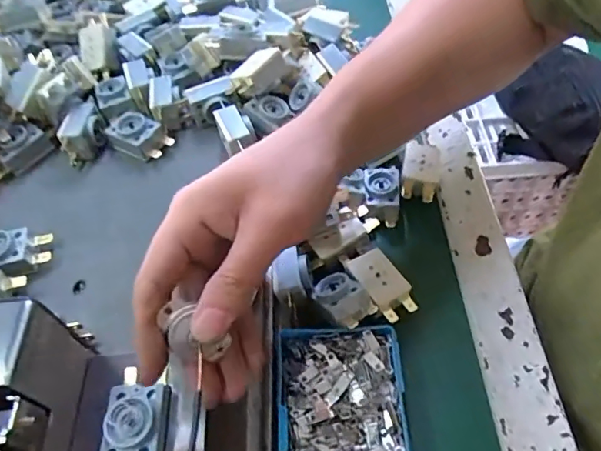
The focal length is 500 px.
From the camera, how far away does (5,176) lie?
1.253 ft

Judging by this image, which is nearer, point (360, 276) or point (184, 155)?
point (360, 276)

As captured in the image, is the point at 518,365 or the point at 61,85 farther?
the point at 61,85

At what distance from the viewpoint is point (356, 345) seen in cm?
29.4

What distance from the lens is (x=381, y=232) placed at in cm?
35.7

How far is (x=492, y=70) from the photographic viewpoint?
0.324 metres

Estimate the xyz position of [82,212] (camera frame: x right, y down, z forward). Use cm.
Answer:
(-15.6, -0.9, 36.0)

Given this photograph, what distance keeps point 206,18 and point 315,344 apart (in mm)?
306

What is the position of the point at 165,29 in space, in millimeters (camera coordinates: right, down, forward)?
(-116, -169, 432)

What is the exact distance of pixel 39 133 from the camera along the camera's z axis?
0.389m

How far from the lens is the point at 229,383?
238 millimetres

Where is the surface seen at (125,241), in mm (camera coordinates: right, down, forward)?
(-120, 11, 343)

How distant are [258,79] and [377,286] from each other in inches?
7.20

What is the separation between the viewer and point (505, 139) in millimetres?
673

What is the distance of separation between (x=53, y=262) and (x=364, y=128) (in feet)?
0.731

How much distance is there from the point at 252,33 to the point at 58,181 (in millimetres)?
189

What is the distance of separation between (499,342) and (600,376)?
0.056 meters

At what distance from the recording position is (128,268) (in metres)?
0.331

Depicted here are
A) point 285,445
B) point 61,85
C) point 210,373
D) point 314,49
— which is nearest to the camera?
point 210,373

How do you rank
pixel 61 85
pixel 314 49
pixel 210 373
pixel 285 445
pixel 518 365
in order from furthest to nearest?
1. pixel 314 49
2. pixel 61 85
3. pixel 518 365
4. pixel 285 445
5. pixel 210 373

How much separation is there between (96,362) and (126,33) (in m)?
0.298

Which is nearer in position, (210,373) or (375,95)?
(210,373)

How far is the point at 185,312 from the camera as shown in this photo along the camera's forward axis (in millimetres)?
226
